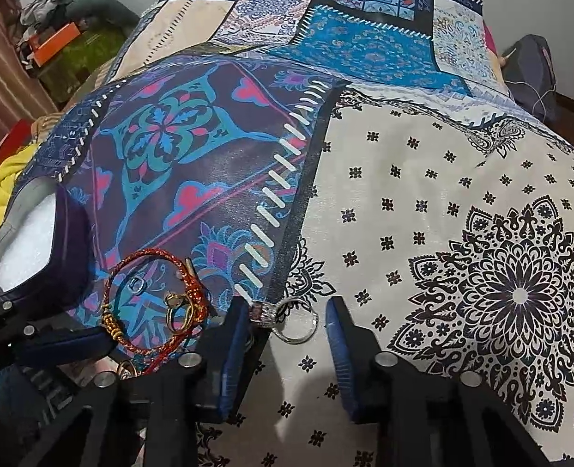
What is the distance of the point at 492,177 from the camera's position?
0.394 feet

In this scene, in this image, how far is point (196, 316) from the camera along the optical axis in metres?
0.126

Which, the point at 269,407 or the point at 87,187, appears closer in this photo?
the point at 269,407

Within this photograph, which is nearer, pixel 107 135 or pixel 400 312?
pixel 400 312

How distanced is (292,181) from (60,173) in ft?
0.716

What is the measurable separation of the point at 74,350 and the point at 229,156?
135mm

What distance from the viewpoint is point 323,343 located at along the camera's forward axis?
0.115 metres

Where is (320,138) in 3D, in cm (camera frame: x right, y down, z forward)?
(1.8, -5.2, 14.9)

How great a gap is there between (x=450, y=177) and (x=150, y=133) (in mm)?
189

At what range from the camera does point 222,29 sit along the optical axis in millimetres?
430

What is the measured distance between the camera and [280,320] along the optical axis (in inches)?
4.94

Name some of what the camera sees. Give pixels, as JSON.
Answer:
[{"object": "silver ring", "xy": [297, 322]}]

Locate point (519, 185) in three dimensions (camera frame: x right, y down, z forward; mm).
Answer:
(119, -25, 109)

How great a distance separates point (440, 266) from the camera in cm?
11.3

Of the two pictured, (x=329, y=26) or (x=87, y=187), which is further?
(x=329, y=26)

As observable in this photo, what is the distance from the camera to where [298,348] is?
0.117 meters

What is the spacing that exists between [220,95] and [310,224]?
0.386 feet

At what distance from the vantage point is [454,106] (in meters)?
0.199
